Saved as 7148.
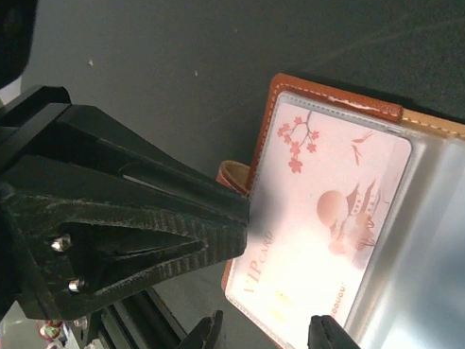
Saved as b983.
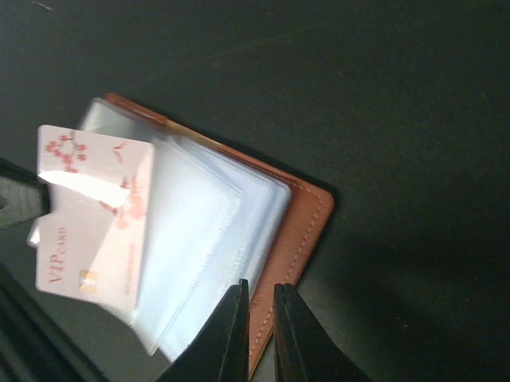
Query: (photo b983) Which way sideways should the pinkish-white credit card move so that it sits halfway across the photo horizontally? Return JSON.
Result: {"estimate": "right"}
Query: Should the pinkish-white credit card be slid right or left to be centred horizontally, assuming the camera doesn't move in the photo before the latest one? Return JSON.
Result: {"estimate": "left"}
